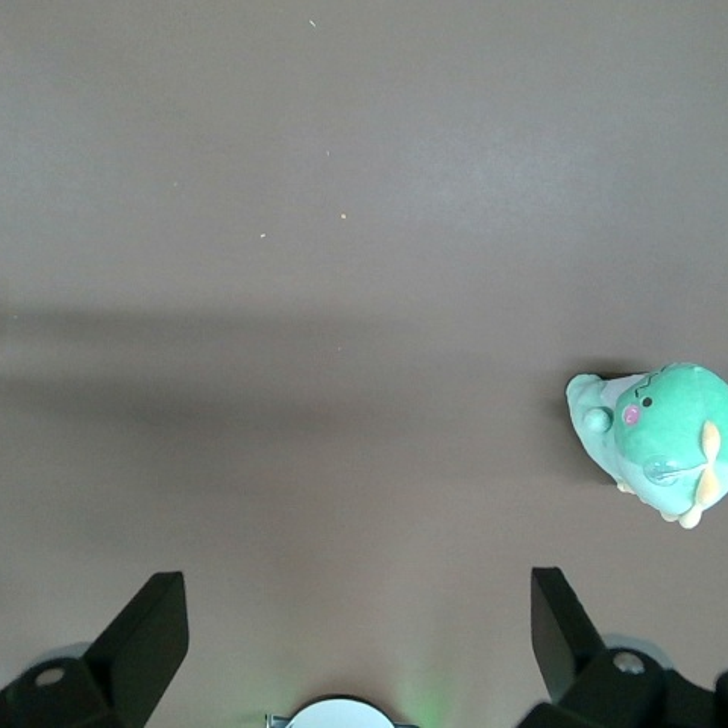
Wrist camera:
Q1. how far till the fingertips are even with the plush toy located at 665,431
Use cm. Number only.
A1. 28.7

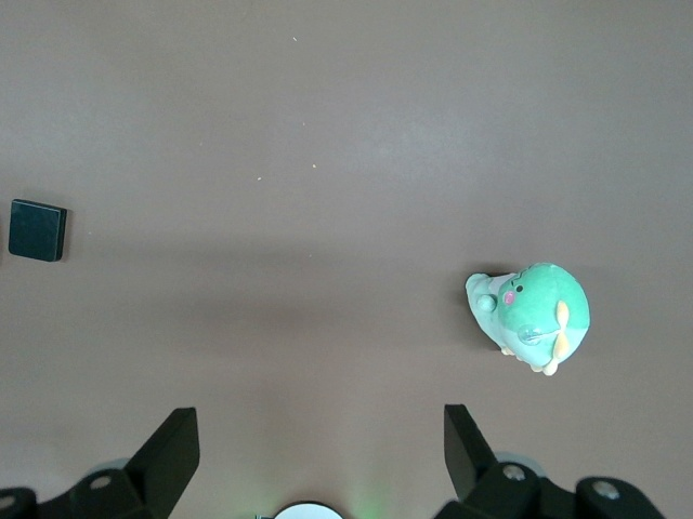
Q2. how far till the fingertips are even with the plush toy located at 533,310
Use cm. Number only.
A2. 31.1

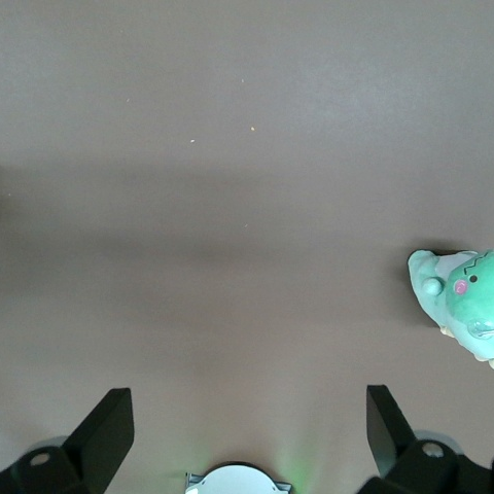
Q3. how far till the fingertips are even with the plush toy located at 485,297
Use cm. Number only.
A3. 25.6

